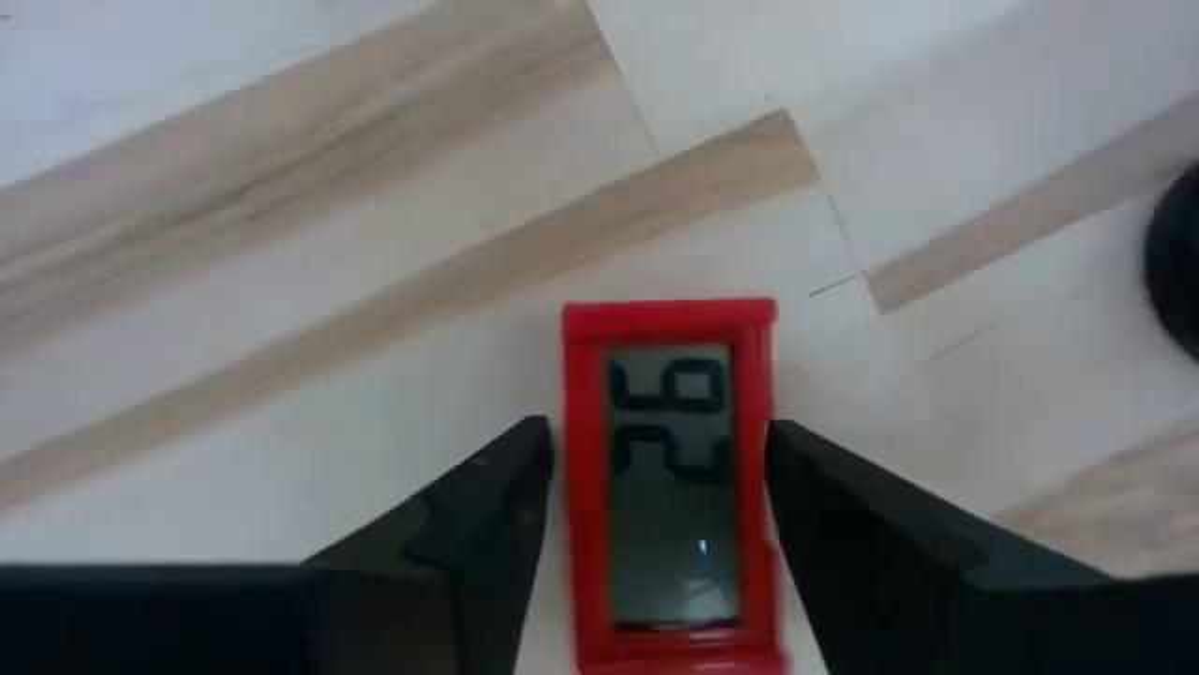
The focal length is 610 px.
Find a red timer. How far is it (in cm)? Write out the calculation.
Pixel: (667, 359)
Opposite edges: (567, 491), (760, 486)
Span in pixels = √((760 − 567)² + (491 − 486)²) = 193 px
Real span ≈ 3.3 cm
Depth = focal length × real span / span in pixels = 610 × 3.3 / 193 = 10.4 cm
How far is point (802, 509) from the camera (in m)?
0.090
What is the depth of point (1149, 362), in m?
0.116
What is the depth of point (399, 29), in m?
0.108
